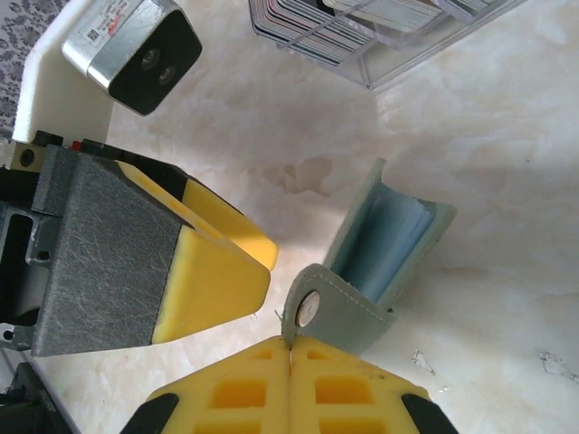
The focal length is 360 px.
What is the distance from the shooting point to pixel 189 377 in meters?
0.07

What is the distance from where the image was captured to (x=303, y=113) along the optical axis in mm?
252

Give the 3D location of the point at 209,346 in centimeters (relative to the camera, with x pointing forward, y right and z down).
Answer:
(25.8, -5.8, 9.1)

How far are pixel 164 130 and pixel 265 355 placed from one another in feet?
1.11

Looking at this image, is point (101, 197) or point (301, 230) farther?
point (301, 230)

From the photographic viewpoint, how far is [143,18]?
5.11 inches

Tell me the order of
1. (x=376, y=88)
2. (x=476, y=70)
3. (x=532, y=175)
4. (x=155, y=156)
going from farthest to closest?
(x=155, y=156) → (x=376, y=88) → (x=476, y=70) → (x=532, y=175)

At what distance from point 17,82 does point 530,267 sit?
71.6 cm

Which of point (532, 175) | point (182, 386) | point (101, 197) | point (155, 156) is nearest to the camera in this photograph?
point (182, 386)

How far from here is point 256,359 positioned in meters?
0.08

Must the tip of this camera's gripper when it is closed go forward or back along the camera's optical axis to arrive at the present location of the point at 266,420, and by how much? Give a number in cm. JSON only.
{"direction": "back", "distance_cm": 3.7}

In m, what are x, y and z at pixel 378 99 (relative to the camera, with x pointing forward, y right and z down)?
(0.216, 0.054, -0.074)

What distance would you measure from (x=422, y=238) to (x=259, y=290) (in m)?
0.09

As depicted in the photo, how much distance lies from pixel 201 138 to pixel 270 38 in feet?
0.53

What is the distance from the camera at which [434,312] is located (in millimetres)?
169

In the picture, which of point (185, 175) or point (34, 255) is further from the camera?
point (185, 175)

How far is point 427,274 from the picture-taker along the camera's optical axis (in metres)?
0.17

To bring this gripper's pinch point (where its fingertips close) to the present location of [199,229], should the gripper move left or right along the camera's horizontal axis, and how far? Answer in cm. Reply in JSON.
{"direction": "left", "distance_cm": 2.8}

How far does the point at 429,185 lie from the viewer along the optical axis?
0.607 feet

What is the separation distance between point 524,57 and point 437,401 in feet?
0.55

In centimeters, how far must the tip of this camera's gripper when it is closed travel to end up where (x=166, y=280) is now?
4.0

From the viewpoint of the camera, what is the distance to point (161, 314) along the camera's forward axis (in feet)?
0.33

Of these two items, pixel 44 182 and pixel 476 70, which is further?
pixel 476 70

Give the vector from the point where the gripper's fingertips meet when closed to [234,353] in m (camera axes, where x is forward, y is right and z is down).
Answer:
(0.148, -0.038, 0.055)

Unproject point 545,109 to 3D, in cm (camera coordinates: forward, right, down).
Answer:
(16.0, 11.6, -5.0)

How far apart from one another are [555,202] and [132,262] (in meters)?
0.17

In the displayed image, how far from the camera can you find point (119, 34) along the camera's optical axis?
0.13m
